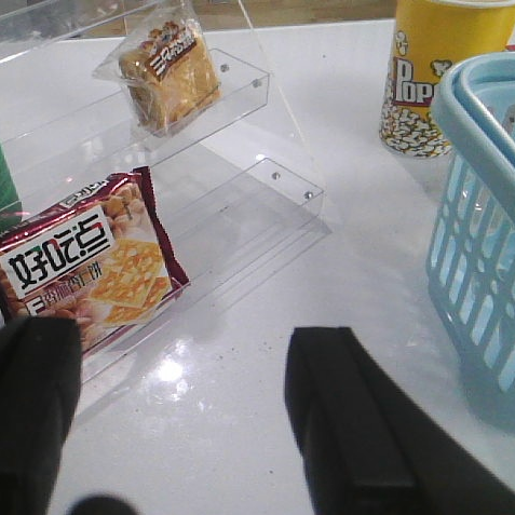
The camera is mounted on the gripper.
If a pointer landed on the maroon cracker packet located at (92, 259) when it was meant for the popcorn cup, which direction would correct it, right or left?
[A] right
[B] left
A
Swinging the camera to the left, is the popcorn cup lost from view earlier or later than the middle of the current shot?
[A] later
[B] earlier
B
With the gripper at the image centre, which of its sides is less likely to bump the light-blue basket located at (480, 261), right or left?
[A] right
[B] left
B
